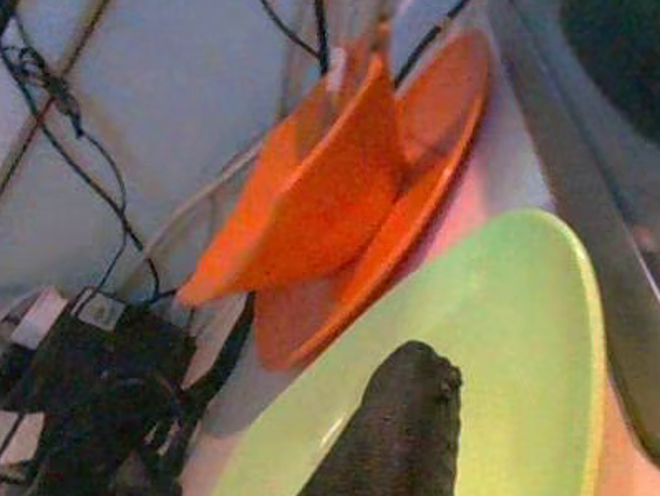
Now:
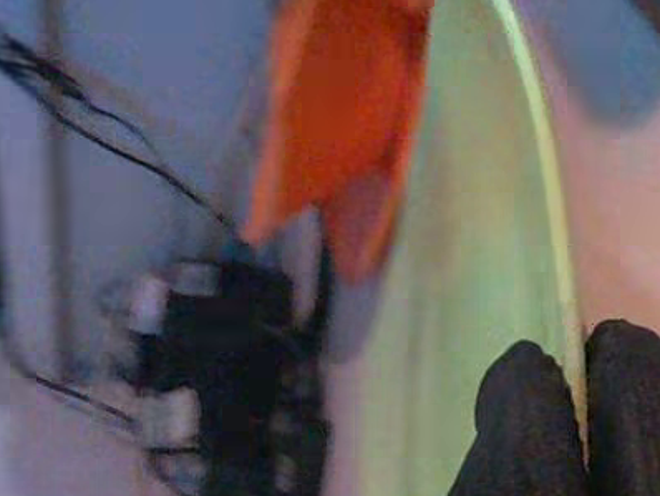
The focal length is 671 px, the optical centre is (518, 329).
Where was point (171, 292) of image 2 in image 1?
[67, 314]
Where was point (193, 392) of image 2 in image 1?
[44, 419]
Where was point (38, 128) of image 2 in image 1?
[18, 129]
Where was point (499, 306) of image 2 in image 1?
hidden
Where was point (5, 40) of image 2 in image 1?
[30, 51]
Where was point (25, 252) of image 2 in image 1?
out of view
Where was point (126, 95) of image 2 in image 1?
[115, 132]
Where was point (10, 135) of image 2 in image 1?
out of view
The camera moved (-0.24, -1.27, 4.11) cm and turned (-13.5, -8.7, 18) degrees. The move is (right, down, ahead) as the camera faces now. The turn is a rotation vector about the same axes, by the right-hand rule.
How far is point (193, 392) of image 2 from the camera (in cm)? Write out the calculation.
In image 1: (44, 419)
Lens distortion: small
Corrected for the turn = (44, 419) rotated by (13.5, 8.7, -18) degrees = (212, 374)
Disparity in x = 212 - 193 = 19 px
Pixels from centre = 212 - 518 = -306 px
Depth = (focal length * move right - pixels from centre * move ahead) / disparity = (671 * (-0.24) - (-306) * 4.11) / 19 = (-161.04 - (-1257.66)) / 19 = 1096.62 / 19 = 57.7 cm
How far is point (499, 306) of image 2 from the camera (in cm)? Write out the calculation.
In image 1: hidden, so can't triangulate
Depth by eye ≈ 16.9 cm
